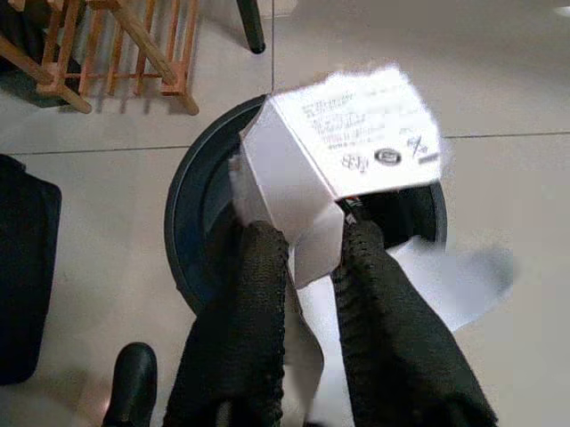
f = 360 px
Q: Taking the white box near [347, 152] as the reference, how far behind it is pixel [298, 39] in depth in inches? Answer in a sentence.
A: Pixel [298, 39] sits 19.4 inches further back.
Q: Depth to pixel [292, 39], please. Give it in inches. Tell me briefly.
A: Roughly 24.1 inches.
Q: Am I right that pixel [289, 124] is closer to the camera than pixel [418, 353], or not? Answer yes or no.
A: no
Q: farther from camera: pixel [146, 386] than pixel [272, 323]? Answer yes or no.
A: yes
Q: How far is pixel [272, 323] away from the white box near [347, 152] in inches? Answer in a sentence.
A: It comes to 2.8 inches.
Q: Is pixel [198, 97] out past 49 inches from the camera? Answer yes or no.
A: no
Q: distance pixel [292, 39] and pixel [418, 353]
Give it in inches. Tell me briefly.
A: Around 25.0 inches, point to point.
